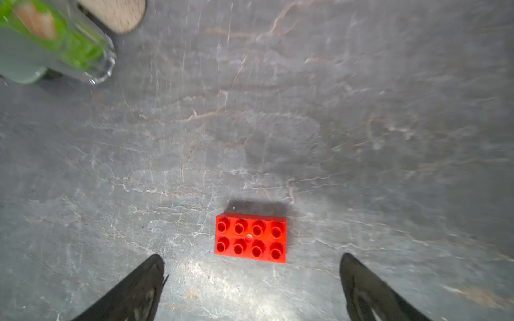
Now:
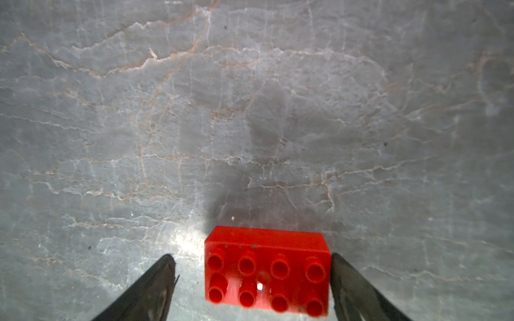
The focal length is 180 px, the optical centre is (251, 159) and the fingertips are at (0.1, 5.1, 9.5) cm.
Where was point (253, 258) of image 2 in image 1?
[242, 224]
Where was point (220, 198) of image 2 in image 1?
[227, 195]
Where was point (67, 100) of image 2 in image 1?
[143, 136]
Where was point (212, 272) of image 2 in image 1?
[219, 234]
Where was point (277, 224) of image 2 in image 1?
[260, 212]
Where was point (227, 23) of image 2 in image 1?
[236, 98]
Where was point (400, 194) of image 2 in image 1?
[331, 193]
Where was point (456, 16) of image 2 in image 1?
[353, 98]
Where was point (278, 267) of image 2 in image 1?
[255, 229]
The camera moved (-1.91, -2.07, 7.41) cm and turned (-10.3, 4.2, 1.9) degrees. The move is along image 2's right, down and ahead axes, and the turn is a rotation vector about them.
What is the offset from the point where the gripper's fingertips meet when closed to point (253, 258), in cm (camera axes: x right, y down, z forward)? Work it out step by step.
Same point in image 1: (242, 224)
Lens distortion: small
Without the rotation = (242, 224) rotated by (10.3, -4.2, -1.9) degrees = (231, 190)
Parallax in y = 190 - 258 = -68 px
Pixels from centre = 190 - 159 = 31 px
Depth = (focal length * move down - pixels from centre * move ahead) / parallax = (180 * (-2.07) - 31 * 7.41) / (-68) = (-372.6 - 229.71) / (-68) = -602.31 / (-68) = 8.9 cm
Right of the camera ~ 0.1 cm
Down from the camera ~ 4.6 cm
Offset = (right, down, depth) - fingertips = (0.1, 4.6, 8.9) - (0.1, 5.1, 9.5) = (0.0, -0.5, -0.6) cm
Between the fingers? yes
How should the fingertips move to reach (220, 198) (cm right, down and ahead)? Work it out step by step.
Same point in image 1: (227, 195)
Lens distortion: small
Without the rotation = (227, 195) rotated by (10.3, -4.2, -1.9) degrees = (215, 163)
Parallax in y = 163 - 198 = -35 px
Pixels from centre = 163 - 159 = 4 px
Depth = (focal length * move down - pixels from centre * move ahead) / parallax = (180 * (-2.07) - 4 * 7.41) / (-35) = (-372.6 - 29.64) / (-35) = -402.24 / (-35) = 11.5 cm
Right of the camera ~ -2.0 cm
Down from the camera ~ 2.3 cm
Offset = (right, down, depth) - fingertips = (-2.0, 2.3, 11.5) - (0.1, 5.1, 9.5) = (-2.1, -2.8, 2.0) cm
Between the fingers? no
